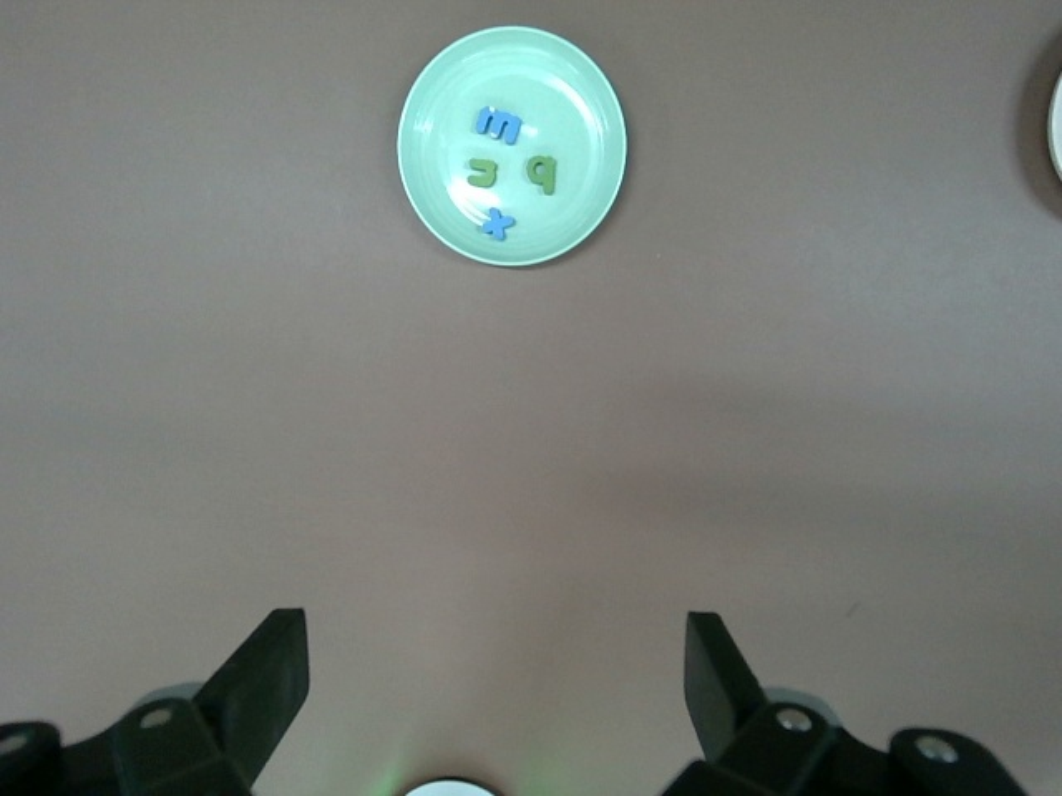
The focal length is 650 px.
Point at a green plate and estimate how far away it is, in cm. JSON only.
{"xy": [581, 108], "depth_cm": 56.9}
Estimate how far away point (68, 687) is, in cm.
69.1
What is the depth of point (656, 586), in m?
0.654
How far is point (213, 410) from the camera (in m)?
0.633
